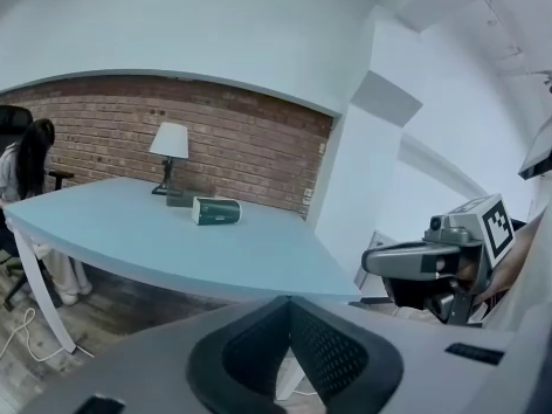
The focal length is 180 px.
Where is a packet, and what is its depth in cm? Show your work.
Location: (216, 211)
Edges: (192, 211), (240, 211)
Apparent size = 240 - 192 = 48 px
Actual size ~ 17.4 cm
Depth = focal length * actual size / apparent size = 180 * 17.4 / 48 = 65.2 cm
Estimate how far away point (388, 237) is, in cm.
122.9
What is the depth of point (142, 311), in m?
0.86
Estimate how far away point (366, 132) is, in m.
0.94
